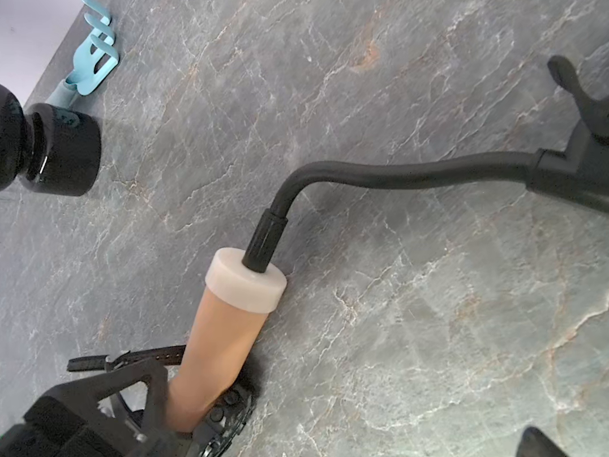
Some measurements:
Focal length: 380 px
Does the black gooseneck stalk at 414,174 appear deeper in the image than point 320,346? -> no
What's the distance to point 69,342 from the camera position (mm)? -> 476
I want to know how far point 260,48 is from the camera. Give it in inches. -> 11.4
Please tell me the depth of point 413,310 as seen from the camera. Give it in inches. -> 7.9
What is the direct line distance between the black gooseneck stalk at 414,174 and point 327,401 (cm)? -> 13.9
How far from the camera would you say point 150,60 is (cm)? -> 38.9
